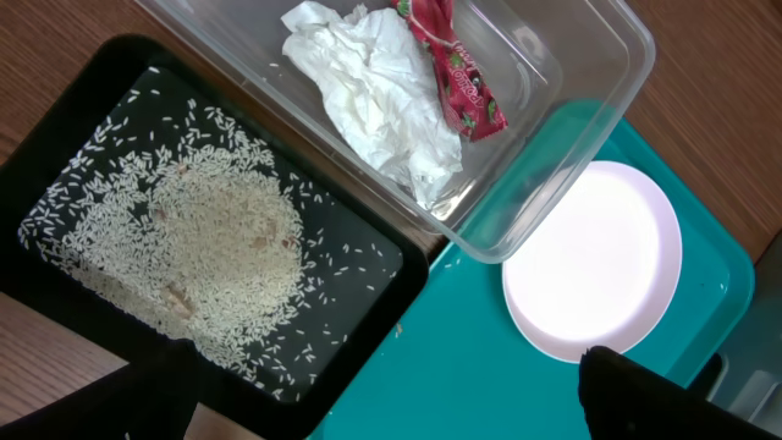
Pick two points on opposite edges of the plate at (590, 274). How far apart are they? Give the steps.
Real size ≈ 18.7 cm
Edge pixels: (534, 346), (665, 196)
Apparent size = sqrt((665 - 534)^2 + (346 - 196)^2) = 199 px
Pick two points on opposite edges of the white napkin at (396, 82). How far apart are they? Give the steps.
Real size ≈ 8.6 cm
Edge pixels: (336, 125), (429, 59)
Apparent size = sqrt((429 - 336)^2 + (125 - 59)^2) = 114 px
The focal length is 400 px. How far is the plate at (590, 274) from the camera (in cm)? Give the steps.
Depth = focal length * real size / apparent size = 400 * 18.7 / 199 = 37.6 cm
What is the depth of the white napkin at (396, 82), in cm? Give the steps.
Depth = focal length * real size / apparent size = 400 * 8.6 / 114 = 30.2 cm
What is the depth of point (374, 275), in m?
0.340
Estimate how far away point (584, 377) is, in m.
0.094
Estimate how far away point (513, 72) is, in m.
0.342
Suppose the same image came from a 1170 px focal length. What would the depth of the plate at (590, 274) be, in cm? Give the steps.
Depth = focal length * real size / apparent size = 1170 * 18.7 / 199 = 109.9 cm
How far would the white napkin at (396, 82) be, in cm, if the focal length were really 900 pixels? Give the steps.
Depth = focal length * real size / apparent size = 900 * 8.6 / 114 = 67.9 cm
